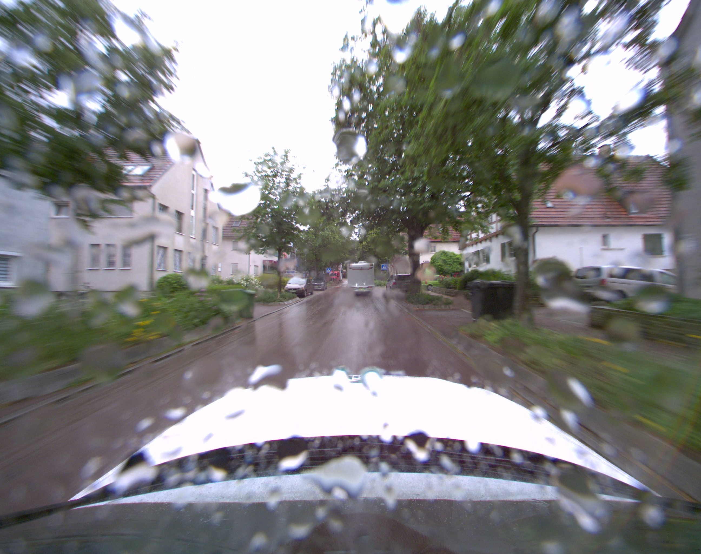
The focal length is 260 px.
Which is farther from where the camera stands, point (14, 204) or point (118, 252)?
point (118, 252)

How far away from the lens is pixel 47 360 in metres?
3.96

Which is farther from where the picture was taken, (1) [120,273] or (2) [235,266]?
(2) [235,266]

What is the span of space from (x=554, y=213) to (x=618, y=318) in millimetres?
12302

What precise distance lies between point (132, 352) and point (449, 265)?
2740 cm

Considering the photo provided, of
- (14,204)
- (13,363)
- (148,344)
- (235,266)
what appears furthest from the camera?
(235,266)

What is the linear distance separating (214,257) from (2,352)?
21.2 metres

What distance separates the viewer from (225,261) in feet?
97.7

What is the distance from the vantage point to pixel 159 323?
627 centimetres

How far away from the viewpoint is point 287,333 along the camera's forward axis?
23.9 feet

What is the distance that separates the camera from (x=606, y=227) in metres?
15.7

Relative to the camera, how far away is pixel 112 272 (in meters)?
16.2

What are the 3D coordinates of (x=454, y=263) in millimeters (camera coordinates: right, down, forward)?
(10845, -1295, 28626)

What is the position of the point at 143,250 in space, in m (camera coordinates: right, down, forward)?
(-13.09, -1.49, 16.19)

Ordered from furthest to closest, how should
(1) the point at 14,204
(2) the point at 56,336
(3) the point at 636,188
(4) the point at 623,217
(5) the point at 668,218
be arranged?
(4) the point at 623,217, (1) the point at 14,204, (5) the point at 668,218, (3) the point at 636,188, (2) the point at 56,336

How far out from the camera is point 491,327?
6.31 metres

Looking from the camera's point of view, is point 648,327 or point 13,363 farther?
point 648,327

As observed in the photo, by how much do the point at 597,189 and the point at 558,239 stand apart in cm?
993

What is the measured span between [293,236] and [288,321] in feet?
29.9

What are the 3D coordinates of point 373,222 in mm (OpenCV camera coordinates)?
(1234, -3660, 18234)

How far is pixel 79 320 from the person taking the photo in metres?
4.94

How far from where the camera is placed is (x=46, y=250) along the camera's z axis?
10615 millimetres

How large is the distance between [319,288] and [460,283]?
637 inches
